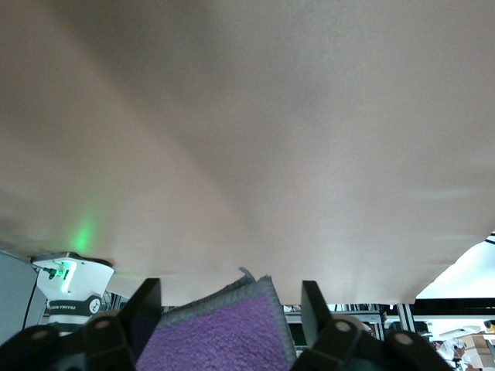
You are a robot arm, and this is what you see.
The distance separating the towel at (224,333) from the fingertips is 2.6 cm.
